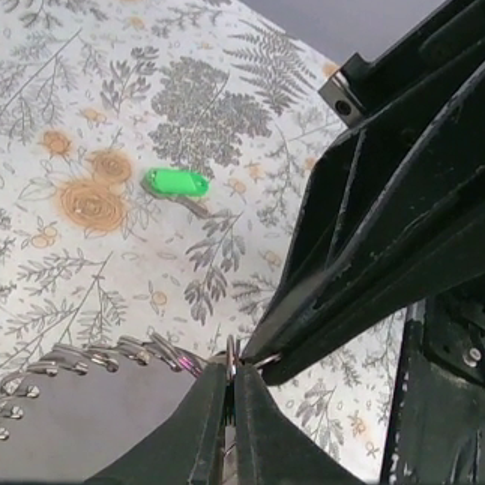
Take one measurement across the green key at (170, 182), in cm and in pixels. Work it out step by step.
True size: about 4.8 cm
Opposite edges: (144, 181), (209, 185)
Size in pixels = sqrt((209 - 144)^2 + (185 - 181)^2) = 65 px
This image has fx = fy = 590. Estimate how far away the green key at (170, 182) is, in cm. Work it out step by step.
Depth = focal length * true size / size in pixels = 590 * 4.8 / 65 = 43.6 cm
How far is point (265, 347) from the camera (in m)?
0.163
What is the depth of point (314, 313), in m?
0.159
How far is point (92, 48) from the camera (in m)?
0.462
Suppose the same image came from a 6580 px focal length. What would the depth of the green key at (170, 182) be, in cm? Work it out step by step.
Depth = focal length * true size / size in pixels = 6580 * 4.8 / 65 = 485.9 cm
